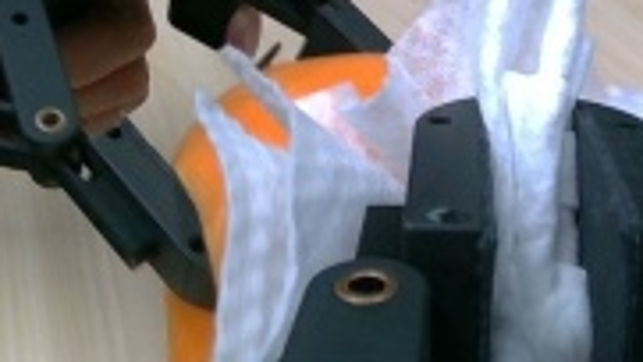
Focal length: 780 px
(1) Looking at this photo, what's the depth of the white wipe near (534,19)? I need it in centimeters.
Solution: 12.2 cm
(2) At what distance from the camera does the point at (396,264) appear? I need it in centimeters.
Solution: 6.9 cm
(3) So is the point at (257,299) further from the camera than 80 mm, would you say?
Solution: yes
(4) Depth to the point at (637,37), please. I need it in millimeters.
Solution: 345 mm
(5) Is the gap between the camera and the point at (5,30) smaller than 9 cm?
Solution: no
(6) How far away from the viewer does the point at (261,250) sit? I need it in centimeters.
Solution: 10.9 cm
